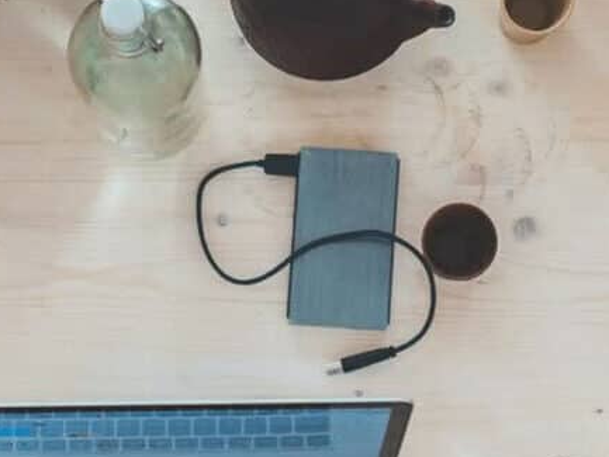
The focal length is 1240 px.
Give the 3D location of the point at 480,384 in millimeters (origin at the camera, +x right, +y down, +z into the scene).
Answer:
(146, 129, 1018)

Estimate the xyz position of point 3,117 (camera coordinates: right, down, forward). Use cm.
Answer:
(-25, -9, 106)

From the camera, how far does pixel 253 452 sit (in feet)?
3.00

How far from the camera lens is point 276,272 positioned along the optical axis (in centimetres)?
103

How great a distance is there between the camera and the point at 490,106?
1050 millimetres

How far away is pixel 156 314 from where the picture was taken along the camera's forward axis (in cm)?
103

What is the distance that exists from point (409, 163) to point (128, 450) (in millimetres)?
334

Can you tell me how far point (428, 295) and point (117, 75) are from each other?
31 centimetres

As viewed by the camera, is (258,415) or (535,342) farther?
(535,342)

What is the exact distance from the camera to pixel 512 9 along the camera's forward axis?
1.05 m

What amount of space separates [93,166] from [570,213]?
0.40 metres

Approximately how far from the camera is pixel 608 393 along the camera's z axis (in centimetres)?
102

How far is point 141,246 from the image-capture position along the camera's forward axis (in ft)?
3.42

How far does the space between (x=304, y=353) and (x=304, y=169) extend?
15 centimetres

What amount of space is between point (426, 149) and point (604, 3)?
0.67 feet

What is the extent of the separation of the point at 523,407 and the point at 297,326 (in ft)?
0.65

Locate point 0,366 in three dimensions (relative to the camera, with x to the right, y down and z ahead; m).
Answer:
(-0.25, 0.11, 1.03)

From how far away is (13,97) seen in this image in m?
1.06

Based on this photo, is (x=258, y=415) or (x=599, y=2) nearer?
(x=258, y=415)

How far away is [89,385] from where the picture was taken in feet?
3.37
